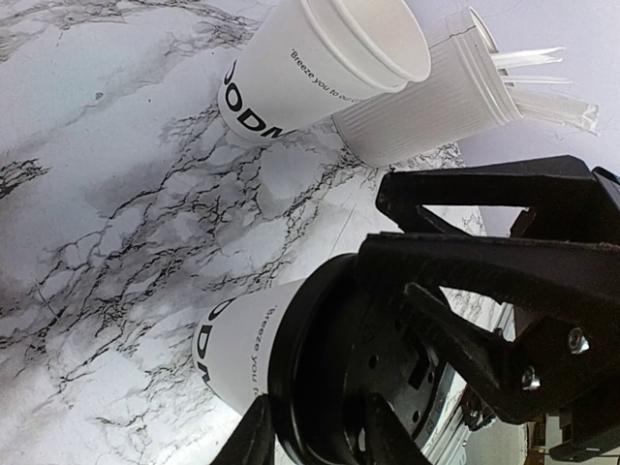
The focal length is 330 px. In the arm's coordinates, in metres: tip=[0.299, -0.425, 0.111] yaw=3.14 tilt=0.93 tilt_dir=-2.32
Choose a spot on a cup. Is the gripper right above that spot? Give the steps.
Cup: pixel (322, 55)
Where the gripper would land: (319, 409)
Error right in the image ~ 0.014 m
Error up in the image ~ 0.144 m
Image right, in the arm's axes = (cos(yaw), sin(yaw)) = (cos(3.14), sin(3.14)) = (-1.000, 0.002)
Image up, in the arm's axes = (-sin(yaw), cos(yaw)) = (-0.002, -1.000)
Move = error right * image right + error up * image up = 0.014 * (-1.000, 0.002) + 0.144 * (-0.002, -1.000) = (-0.014, -0.144) m
Goal = tip + move = (0.299, -0.425) + (-0.014, -0.144) = (0.285, -0.569) m
Distance to move = sqrt((-0.014)**2 + (-0.144)**2) = 0.145 m
Lined up (within 0.02 m)? 0.145 >= 0.02, so no
